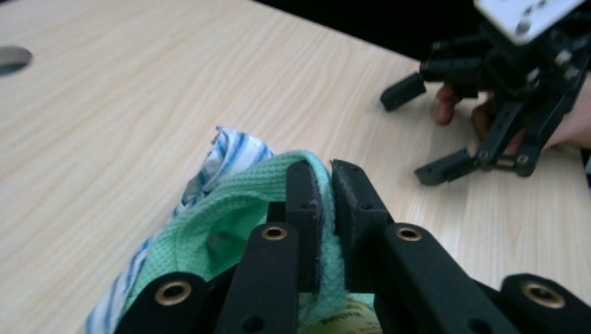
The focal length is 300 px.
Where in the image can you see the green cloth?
(230, 223)

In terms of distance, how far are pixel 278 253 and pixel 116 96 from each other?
257 mm

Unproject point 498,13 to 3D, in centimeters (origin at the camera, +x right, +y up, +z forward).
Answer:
(12.4, 9.4, 18.3)

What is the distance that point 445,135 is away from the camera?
0.28 metres

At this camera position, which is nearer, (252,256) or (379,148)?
(252,256)

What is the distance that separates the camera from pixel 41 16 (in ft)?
1.02

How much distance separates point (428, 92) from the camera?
1.051ft

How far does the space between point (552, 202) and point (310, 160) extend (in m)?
0.25

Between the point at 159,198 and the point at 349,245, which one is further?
the point at 159,198

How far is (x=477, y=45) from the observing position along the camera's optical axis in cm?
24.0

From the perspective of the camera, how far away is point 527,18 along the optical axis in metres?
0.17

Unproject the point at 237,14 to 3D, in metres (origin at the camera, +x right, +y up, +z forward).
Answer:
(-0.070, 0.185, 0.364)

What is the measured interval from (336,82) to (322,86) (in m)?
0.02

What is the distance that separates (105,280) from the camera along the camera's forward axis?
0.559 ft

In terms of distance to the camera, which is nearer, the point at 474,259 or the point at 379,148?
the point at 474,259

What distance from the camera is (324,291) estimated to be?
8.4cm

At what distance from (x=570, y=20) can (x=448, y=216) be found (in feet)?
0.47

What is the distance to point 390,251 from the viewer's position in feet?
0.22
